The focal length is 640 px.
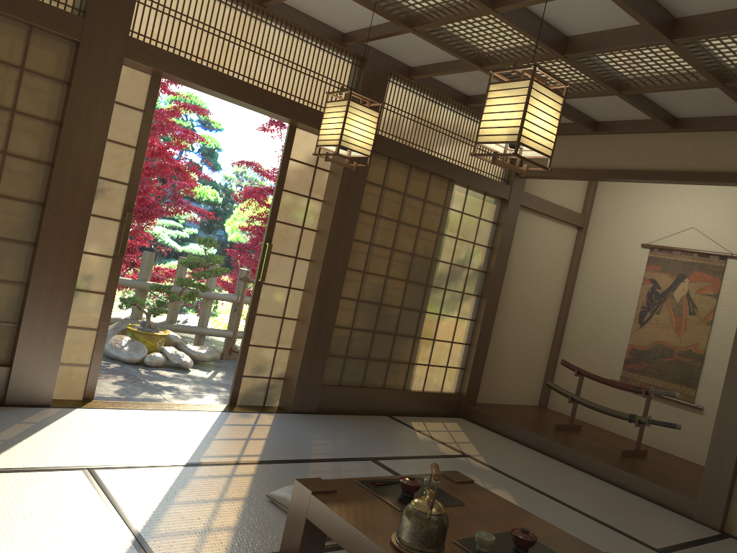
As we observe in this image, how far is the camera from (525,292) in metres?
6.86

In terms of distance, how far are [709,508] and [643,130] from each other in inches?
118

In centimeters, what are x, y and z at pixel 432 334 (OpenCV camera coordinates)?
(62, 56, 612)

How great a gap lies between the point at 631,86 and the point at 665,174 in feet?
3.24

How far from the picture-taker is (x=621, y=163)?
18.3ft

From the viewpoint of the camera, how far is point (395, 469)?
14.0 feet

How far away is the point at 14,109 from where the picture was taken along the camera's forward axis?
3.71 metres

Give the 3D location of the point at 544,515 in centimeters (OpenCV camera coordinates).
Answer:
(110, 149, 397)

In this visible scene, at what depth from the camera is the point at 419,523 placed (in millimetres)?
2209

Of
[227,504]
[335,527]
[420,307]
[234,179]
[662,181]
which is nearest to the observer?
[335,527]

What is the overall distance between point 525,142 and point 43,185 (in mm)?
2947

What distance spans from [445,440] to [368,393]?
798 millimetres

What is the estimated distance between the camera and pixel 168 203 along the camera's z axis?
23.8 ft

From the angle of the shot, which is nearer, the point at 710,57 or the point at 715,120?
the point at 710,57

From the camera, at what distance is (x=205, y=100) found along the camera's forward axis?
1079 centimetres

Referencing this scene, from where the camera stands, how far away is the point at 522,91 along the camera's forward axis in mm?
2420

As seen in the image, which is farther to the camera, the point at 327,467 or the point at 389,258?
the point at 389,258

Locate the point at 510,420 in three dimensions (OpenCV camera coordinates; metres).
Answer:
(1.36, 1.38, 6.11)

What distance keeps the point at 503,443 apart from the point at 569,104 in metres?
3.00

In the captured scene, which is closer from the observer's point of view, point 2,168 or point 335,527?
point 335,527

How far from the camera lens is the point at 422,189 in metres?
5.76

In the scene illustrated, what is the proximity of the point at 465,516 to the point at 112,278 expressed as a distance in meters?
2.85

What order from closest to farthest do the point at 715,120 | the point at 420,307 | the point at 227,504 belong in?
the point at 227,504 < the point at 715,120 < the point at 420,307
